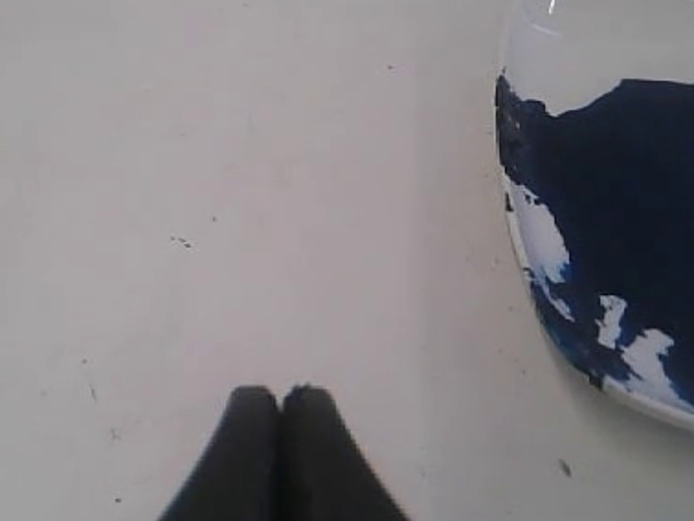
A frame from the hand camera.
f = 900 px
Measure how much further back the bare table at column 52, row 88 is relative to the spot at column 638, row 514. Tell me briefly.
Looks like 11.4 centimeters.
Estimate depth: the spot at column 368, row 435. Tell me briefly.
Roughly 26.4 centimeters.
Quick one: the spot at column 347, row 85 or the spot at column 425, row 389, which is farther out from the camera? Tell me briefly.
The spot at column 347, row 85, by depth.
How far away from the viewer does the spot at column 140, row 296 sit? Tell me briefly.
About 29.4 centimeters.
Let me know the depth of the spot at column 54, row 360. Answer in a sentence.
That's 27.5 centimeters.
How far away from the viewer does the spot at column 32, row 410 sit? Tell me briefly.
Maybe 26.3 centimeters.
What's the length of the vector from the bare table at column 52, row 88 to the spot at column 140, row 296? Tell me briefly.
Estimated: 12.6 centimeters.
